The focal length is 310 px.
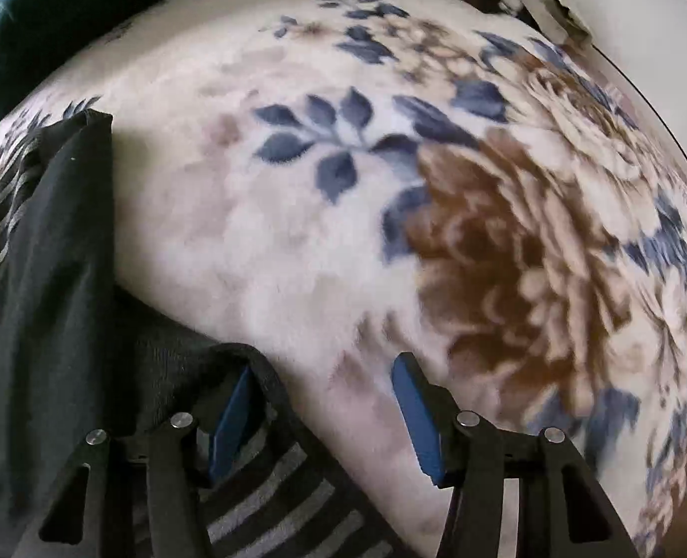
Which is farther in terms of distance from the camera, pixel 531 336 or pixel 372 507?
pixel 531 336

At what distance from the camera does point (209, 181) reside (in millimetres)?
136

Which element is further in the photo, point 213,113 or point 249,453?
point 213,113

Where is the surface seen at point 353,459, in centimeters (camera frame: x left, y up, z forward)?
(-0.4, -7.0, 10.8)

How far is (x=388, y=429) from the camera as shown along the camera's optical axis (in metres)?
0.112

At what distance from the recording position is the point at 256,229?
0.131 meters

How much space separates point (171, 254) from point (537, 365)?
0.578 ft

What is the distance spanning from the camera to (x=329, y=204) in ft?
0.447

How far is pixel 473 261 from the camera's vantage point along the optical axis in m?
0.133

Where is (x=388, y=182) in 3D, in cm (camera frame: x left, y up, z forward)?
(-2.1, 4.5, 14.1)

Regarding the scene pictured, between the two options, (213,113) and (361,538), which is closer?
(361,538)

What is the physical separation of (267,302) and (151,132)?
12.8 cm

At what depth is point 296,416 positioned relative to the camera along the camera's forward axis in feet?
0.353

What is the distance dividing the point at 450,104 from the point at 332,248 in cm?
12.1

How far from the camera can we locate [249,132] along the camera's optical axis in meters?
0.145

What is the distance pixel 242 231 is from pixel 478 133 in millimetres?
142

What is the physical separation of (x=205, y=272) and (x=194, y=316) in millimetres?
20

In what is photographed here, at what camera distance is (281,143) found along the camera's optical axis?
0.144 m

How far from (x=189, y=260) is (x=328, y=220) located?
0.210 ft

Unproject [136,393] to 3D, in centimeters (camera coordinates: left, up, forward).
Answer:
(8.4, -4.7, 10.0)

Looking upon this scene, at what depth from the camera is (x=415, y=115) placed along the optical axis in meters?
0.156
